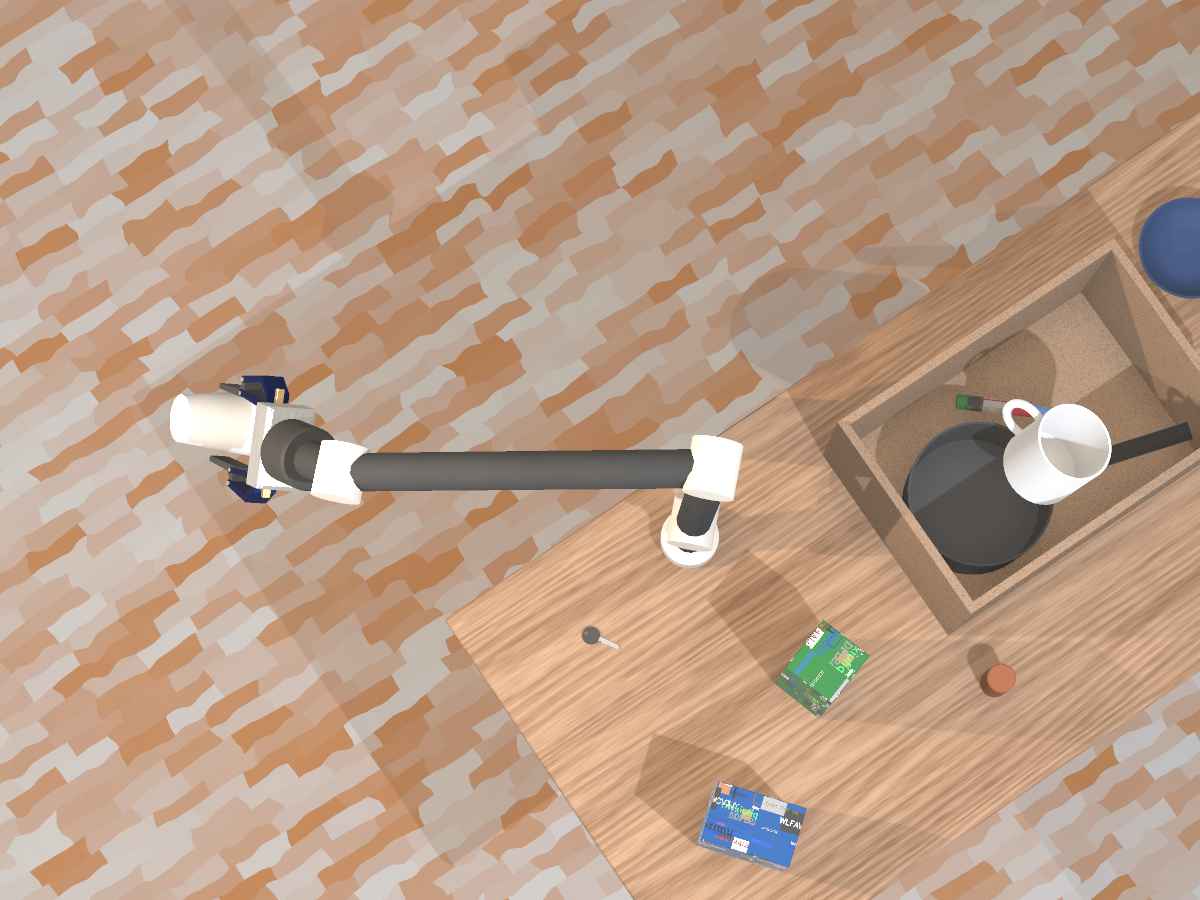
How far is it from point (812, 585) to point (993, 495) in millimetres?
240

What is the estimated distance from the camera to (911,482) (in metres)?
3.628

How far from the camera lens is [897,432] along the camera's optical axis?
3642mm

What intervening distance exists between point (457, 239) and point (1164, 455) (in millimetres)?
1341

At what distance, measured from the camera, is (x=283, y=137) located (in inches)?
181.81

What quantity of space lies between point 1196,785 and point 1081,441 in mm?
1124

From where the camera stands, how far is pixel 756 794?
3.414 m

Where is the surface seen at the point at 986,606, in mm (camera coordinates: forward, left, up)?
(3503, -443, -179)

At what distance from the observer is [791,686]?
138.06 inches

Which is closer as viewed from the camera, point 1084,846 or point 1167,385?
point 1167,385

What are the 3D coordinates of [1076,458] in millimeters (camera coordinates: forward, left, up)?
(3523, -549, -10)

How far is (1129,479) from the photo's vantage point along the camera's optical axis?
11.922 ft

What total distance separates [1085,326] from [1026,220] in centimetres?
95.8

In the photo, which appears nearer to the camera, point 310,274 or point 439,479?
point 439,479

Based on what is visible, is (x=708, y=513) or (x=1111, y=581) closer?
(x=708, y=513)

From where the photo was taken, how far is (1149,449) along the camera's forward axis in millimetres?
3526

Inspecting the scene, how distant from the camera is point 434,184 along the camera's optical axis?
460.7cm
